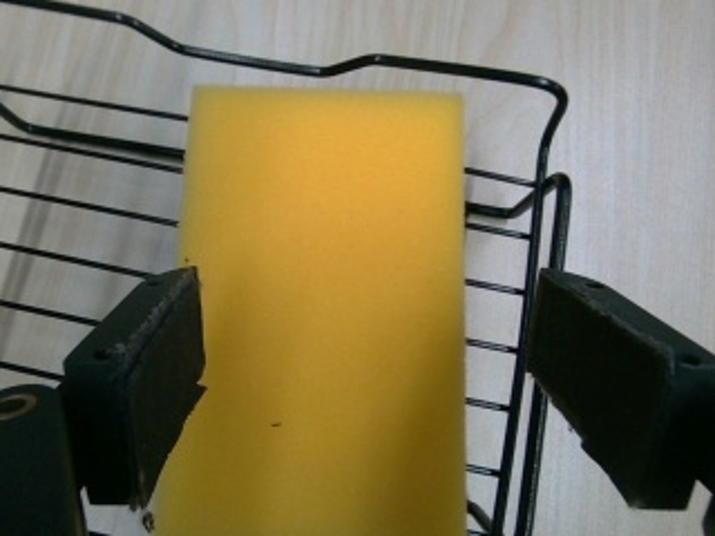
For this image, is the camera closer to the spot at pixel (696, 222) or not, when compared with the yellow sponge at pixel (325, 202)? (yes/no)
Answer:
No
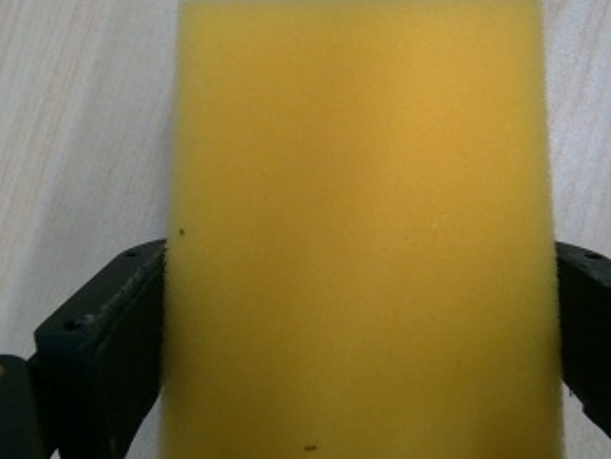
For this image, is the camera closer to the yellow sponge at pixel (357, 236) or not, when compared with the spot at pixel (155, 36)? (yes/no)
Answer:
Yes
